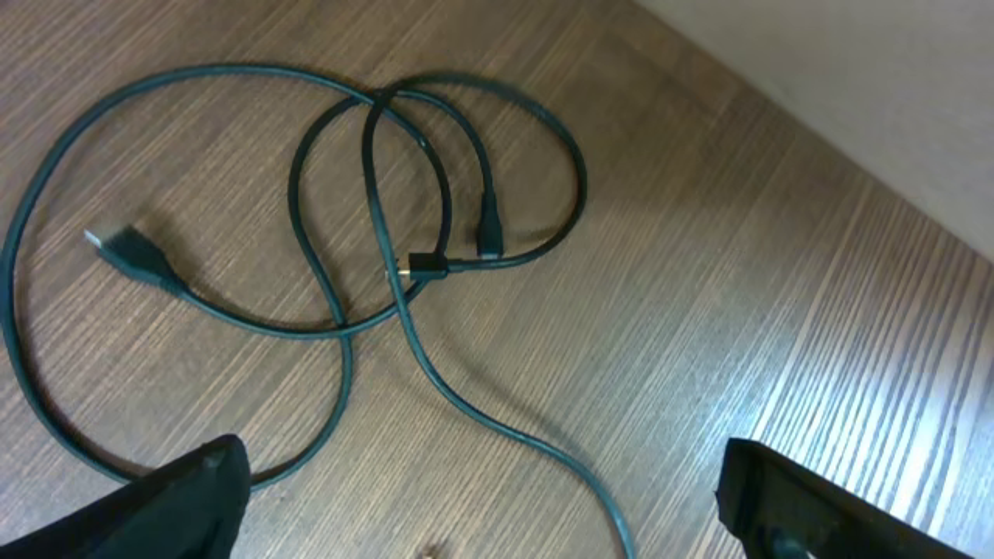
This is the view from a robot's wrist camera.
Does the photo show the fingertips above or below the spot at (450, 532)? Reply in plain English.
The fingertips appear above the spot at (450, 532) in the photo.
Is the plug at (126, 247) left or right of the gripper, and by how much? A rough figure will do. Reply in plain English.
20 centimetres to the left, approximately.
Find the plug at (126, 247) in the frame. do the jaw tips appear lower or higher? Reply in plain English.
The jaw tips are lower in the frame.
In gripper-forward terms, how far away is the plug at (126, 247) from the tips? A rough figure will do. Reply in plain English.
About 18 centimetres, forward only.
